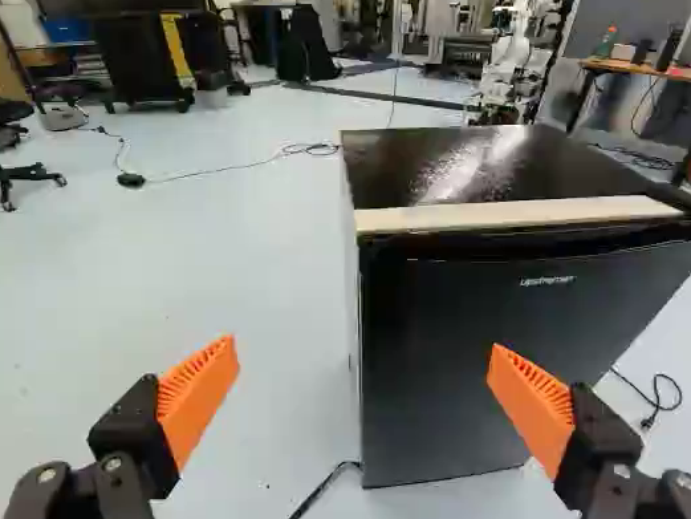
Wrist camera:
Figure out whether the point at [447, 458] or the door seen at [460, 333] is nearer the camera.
the door seen at [460, 333]
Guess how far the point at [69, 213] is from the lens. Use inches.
approximately 83.8in
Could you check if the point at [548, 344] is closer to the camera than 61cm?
yes
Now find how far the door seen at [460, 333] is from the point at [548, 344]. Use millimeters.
approximately 160mm
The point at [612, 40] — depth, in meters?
approximately 2.329m
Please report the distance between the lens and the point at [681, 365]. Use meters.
approximately 1.057m
